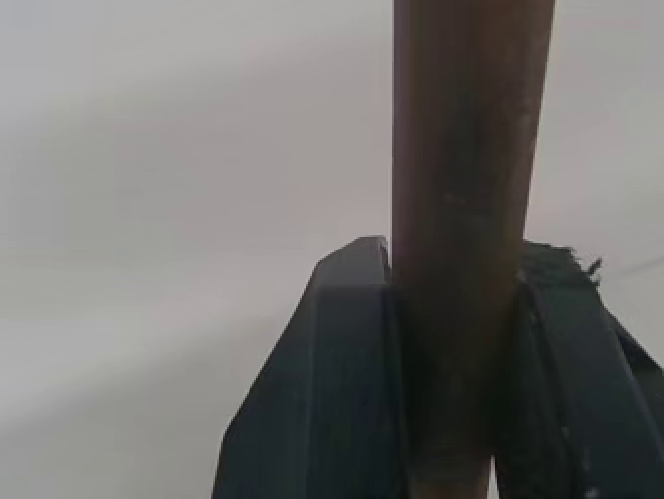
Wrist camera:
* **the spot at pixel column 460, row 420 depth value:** 8.3 cm
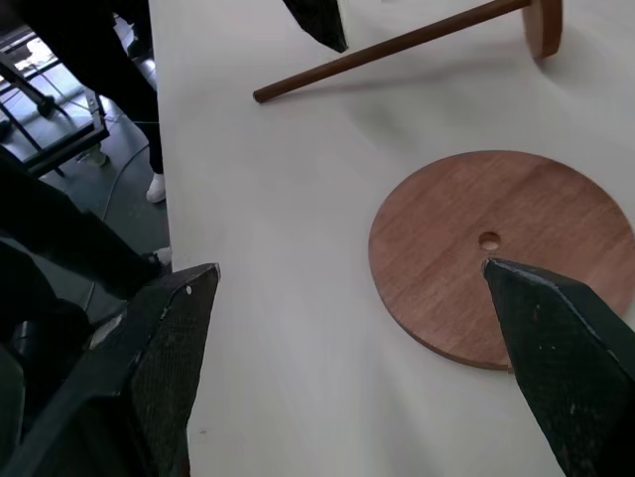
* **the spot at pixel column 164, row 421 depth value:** 6.6 cm
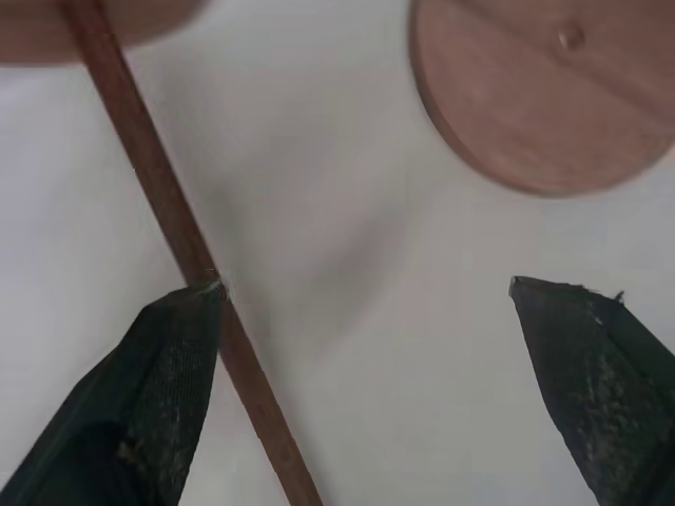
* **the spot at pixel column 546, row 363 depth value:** 8.6 cm
